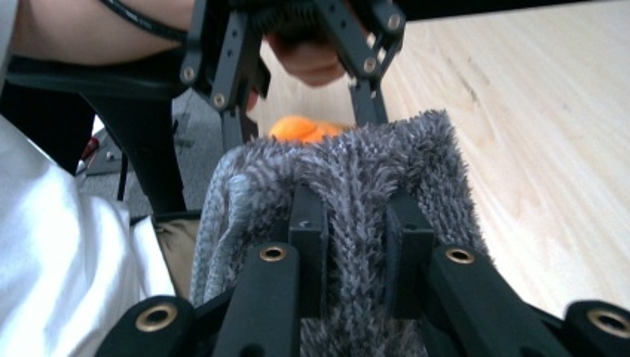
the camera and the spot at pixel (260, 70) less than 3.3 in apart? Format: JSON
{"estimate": false}
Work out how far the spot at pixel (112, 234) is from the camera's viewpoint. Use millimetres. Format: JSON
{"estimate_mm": 312}
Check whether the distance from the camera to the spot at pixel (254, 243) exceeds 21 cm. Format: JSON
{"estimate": false}
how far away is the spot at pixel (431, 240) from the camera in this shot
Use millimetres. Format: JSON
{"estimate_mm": 71}
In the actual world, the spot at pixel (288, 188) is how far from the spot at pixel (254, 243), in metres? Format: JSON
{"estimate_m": 0.018}
